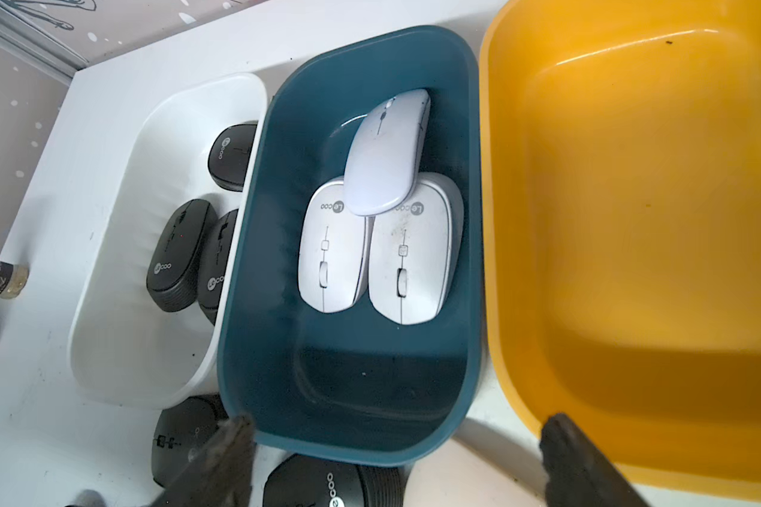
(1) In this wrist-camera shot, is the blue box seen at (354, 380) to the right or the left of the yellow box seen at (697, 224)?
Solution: Left
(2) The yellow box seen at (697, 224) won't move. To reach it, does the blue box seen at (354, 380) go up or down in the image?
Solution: Up
